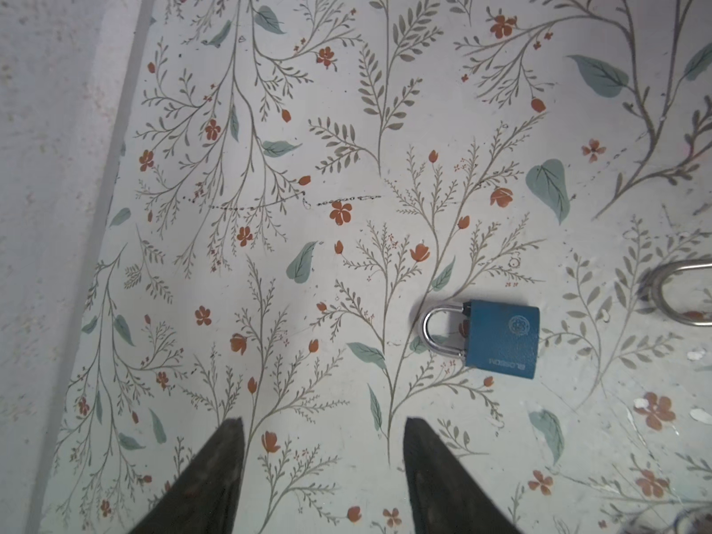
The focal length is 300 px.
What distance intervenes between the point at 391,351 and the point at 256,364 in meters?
0.106

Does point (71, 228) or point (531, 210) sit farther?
point (71, 228)

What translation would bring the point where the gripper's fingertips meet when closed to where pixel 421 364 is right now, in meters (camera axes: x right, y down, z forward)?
(0.053, 0.010, 0.108)

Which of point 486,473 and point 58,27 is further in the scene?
point 58,27

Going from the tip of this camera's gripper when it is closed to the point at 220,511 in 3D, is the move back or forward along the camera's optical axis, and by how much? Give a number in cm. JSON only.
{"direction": "back", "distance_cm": 3.2}

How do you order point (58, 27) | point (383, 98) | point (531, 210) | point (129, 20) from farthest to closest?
point (129, 20) > point (58, 27) > point (383, 98) > point (531, 210)

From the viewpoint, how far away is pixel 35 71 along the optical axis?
228 millimetres

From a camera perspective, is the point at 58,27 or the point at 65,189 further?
the point at 65,189

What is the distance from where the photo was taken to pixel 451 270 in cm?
19.8

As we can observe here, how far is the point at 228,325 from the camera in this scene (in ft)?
0.772

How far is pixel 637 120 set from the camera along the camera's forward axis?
7.01 inches

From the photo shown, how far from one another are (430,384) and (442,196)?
0.115 meters

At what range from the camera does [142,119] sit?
0.258m

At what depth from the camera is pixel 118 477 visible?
0.857 feet

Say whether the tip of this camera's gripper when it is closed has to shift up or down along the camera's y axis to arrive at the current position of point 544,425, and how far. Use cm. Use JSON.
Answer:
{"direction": "down", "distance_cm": 3.5}

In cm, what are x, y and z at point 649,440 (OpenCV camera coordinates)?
(15.2, 8.5, 17.6)

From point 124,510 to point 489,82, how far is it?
443 millimetres

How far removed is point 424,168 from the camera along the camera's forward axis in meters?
0.202

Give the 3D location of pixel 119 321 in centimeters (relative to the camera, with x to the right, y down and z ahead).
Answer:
(-22.6, 4.9, 26.2)

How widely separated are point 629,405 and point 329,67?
26.7cm

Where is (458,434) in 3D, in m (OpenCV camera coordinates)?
(0.062, 0.098, 0.197)

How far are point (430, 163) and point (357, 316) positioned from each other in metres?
0.108

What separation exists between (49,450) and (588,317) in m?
0.499

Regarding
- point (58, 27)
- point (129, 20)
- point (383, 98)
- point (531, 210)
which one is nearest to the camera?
point (531, 210)

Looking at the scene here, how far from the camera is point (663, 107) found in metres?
0.176

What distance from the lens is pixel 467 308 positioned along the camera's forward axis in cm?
18.7

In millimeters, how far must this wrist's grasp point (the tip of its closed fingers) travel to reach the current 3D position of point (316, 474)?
155
